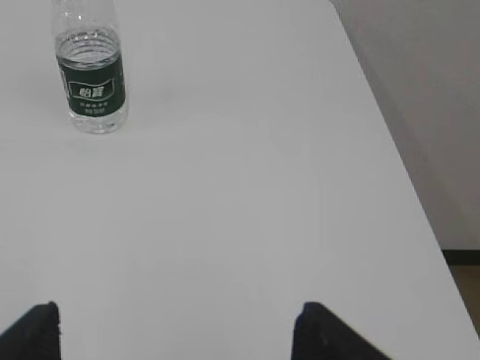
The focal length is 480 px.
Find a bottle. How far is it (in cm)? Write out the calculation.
Location: (91, 66)
Edges: (59, 69), (122, 61)
Span in the image = √((122 − 59)² + (69 − 61)²) = 64 px
True span ≈ 5.8 cm
Distance from the camera = focal length × true span / span in the image = 480 × 5.8 / 64 = 43.5 cm
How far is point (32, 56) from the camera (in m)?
0.569
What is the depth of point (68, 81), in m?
0.444
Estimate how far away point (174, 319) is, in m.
0.370
